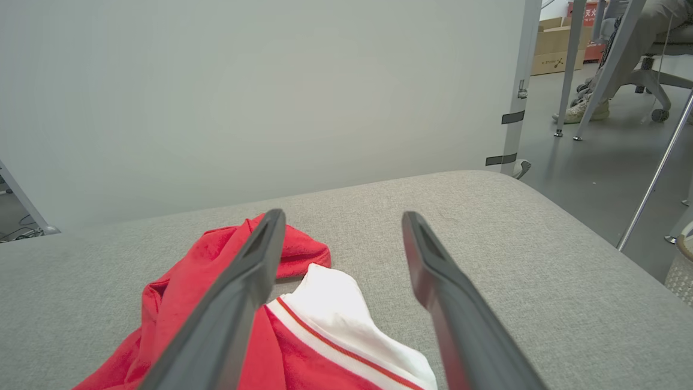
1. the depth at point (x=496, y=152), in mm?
652mm
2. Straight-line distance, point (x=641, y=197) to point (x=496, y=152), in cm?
70.4cm
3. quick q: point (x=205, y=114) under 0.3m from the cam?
no
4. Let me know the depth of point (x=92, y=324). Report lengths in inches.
10.8in
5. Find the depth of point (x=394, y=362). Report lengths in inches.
7.5in
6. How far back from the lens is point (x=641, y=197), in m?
0.957m
